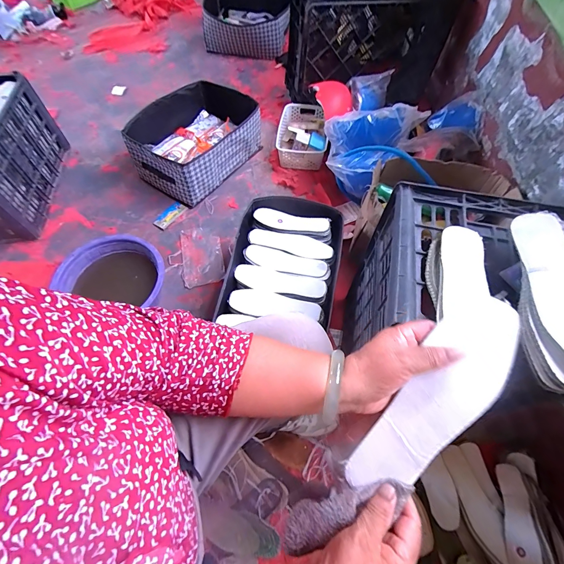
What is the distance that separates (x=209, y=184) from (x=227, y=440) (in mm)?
904

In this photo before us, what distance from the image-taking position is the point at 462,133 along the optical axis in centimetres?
103.3

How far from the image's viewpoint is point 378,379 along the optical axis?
288mm

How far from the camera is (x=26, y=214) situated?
103.9 centimetres

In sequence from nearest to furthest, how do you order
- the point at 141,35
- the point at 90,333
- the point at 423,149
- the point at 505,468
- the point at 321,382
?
1. the point at 90,333
2. the point at 321,382
3. the point at 505,468
4. the point at 423,149
5. the point at 141,35

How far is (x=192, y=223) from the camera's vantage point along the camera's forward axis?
1050mm

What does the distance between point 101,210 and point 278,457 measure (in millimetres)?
1046

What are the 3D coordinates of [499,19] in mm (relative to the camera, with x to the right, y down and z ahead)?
(698, -843, 975)

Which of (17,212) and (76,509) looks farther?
(17,212)

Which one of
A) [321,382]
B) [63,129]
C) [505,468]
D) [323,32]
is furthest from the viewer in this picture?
[63,129]

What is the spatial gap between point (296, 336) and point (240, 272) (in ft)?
1.447

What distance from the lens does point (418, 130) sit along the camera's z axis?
1.070m

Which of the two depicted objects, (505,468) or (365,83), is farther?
(365,83)

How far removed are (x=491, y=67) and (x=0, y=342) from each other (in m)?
1.388

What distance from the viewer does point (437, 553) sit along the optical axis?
64.1 centimetres

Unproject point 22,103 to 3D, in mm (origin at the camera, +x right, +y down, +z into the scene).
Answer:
(-925, -638, 1086)

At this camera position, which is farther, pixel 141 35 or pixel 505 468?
pixel 141 35

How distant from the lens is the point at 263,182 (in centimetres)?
119.4

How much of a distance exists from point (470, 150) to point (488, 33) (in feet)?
1.289

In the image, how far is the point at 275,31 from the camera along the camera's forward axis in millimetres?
1456

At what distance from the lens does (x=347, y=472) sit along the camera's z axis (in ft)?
1.011

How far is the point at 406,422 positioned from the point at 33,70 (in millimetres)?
2708

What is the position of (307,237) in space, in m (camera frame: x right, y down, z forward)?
(0.074, -0.129, 0.878)
